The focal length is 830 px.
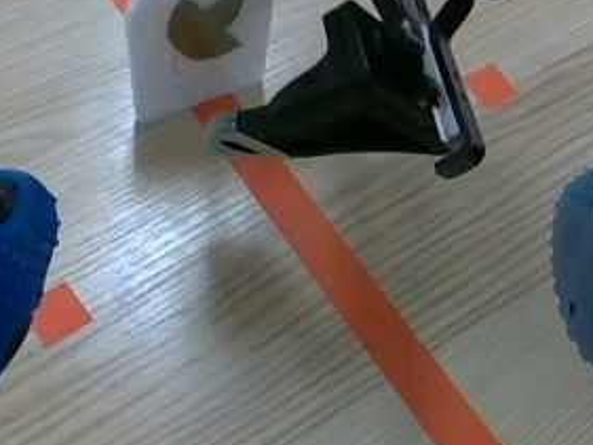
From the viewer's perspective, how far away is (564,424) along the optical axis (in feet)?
1.028

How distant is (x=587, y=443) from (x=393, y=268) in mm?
94

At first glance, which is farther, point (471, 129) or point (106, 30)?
point (106, 30)

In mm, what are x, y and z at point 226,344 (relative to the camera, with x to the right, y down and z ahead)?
(-26, 45, 313)

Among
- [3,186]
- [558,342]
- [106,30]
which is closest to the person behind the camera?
[3,186]

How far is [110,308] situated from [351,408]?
0.097 m

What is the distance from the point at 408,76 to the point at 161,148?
0.124 meters

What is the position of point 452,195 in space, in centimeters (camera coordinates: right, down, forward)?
(6.5, -1.2, 35.4)

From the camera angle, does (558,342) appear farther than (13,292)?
Yes

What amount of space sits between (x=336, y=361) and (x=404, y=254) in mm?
54

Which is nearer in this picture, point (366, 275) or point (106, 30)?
point (366, 275)

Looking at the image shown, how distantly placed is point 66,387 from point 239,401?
0.206ft

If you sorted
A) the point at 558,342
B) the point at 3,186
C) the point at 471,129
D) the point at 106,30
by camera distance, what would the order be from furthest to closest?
the point at 106,30, the point at 558,342, the point at 471,129, the point at 3,186

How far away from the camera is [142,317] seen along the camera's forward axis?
1.029ft

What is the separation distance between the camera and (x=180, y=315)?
1.036ft

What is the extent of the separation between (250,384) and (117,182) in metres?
0.100

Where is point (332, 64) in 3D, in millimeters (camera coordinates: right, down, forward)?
(11, -51, 265)

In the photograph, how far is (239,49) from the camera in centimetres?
34.1

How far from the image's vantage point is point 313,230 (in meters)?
0.338

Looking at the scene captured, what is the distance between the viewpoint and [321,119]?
0.897 feet

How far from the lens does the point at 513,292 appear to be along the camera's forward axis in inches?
13.25

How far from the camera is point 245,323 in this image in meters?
0.318

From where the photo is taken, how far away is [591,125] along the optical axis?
379 mm
